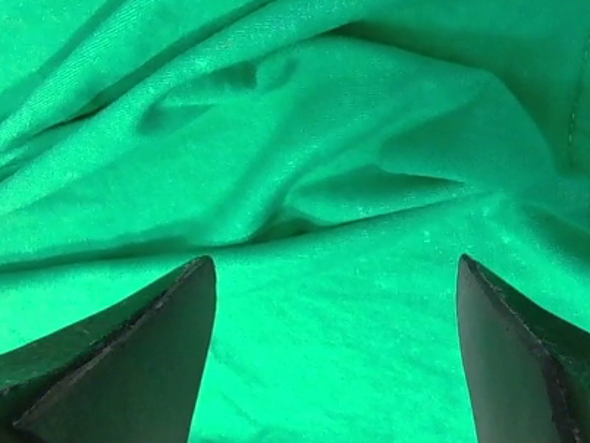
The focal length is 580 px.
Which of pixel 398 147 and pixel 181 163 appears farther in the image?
pixel 181 163

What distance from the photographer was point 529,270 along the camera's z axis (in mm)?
175

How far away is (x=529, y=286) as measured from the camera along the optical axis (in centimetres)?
17.9

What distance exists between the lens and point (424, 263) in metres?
0.19

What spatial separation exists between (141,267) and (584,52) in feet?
0.59

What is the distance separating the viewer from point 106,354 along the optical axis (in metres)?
0.09

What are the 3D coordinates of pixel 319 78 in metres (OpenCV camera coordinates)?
(0.007, -0.040, 0.162)

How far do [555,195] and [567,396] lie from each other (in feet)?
0.29

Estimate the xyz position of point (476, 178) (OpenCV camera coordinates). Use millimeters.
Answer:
(49, -12, 151)

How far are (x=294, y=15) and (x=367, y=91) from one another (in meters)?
0.03

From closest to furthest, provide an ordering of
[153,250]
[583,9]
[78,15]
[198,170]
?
1. [583,9]
2. [78,15]
3. [198,170]
4. [153,250]

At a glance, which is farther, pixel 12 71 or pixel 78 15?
pixel 12 71

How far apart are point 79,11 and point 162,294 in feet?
0.34

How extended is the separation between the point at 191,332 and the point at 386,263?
8.4cm

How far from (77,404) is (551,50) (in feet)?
0.41

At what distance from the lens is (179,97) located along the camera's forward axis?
0.528 ft

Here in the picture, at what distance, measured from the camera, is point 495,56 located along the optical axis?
0.458 feet

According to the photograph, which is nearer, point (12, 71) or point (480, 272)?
point (480, 272)

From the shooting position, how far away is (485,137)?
14.7 centimetres

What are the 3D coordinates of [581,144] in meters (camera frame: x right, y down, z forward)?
(0.075, -0.020, 0.143)

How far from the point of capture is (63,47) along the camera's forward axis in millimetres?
190

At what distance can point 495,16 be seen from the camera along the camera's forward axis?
133 millimetres

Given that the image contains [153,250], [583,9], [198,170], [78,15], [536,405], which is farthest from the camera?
[153,250]
